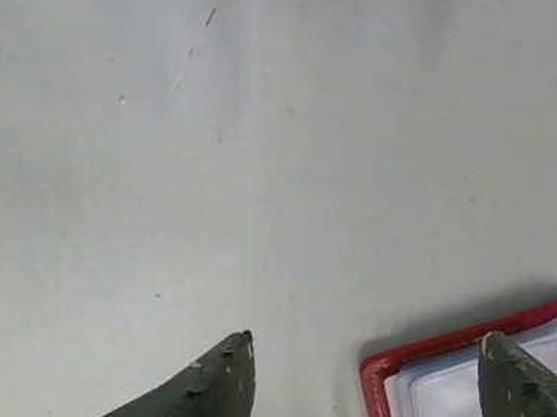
### please estimate depth for the spot at [323, 317]
I'd say 20.6 cm.

### Need depth of the spot at [174, 0] from the camera.
17.8 cm.

### Checking: how far is the spot at [380, 312] from my camera right now?
20.8 cm.

### Depth reading at the spot at [470, 68]?
It's roughly 19.2 cm from the lens.

### From the spot at [470, 68], how far is the spot at [170, 197]?
It's about 9.6 cm.

### How far is the spot at [170, 197] from where the picture was taken?
Around 19.0 cm.

